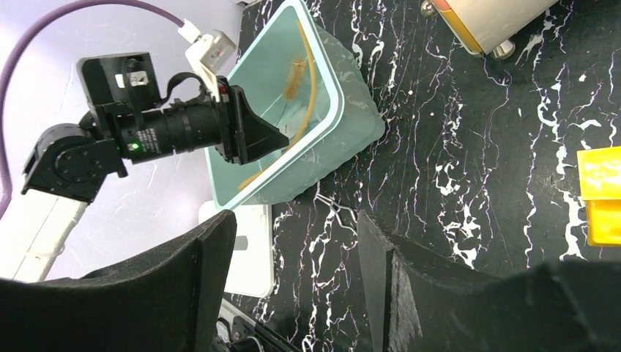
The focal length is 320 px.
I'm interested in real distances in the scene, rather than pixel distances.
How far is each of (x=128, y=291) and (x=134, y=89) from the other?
326 mm

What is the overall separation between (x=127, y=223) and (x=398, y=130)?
63.4 cm

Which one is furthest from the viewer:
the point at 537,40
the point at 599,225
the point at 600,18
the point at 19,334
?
the point at 537,40

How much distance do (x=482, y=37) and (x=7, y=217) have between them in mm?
463

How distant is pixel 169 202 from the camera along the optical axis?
0.788m

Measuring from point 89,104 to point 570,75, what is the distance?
19.45 inches

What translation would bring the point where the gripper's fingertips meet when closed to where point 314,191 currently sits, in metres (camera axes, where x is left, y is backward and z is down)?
(-0.014, -0.417, 0.005)

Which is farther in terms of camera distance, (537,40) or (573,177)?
(537,40)

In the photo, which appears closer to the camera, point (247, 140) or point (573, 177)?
point (573, 177)

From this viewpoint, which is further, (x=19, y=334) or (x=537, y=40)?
(x=537, y=40)

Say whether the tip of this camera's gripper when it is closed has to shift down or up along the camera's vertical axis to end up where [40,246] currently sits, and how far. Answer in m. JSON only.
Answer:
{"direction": "down", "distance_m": 0.051}

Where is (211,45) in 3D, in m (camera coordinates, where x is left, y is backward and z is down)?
(0.109, -0.344, -0.145)

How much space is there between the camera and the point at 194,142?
38.0 cm

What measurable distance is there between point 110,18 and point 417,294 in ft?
2.687

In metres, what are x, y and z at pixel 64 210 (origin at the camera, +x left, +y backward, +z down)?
(0.249, -0.318, 0.031)

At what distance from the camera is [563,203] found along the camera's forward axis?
31.7cm

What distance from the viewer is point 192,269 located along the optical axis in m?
0.094

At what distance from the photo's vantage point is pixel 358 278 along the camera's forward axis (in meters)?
0.484

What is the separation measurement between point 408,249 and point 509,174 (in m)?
0.324

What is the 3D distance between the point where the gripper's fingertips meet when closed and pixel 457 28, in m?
0.224

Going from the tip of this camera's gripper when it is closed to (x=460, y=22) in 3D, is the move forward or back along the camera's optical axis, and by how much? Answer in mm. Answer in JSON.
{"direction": "forward", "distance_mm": 99}

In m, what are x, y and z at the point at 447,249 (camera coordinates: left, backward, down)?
(-0.170, -0.395, 0.088)

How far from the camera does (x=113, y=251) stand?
2.334ft

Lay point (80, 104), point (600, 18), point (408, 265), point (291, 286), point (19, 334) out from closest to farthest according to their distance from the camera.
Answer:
point (19, 334) → point (408, 265) → point (600, 18) → point (291, 286) → point (80, 104)

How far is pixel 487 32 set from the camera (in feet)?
0.877

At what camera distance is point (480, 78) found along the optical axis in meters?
0.384

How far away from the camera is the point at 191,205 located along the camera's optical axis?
32.65 inches
